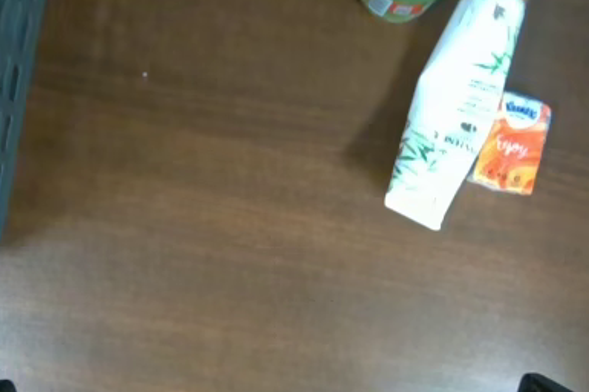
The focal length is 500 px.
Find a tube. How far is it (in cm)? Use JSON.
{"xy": [465, 72], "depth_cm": 38.6}
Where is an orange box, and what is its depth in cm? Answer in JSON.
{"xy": [507, 166], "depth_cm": 40.0}
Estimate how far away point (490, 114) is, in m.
0.390
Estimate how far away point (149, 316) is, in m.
0.419
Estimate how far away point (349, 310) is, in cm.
42.6
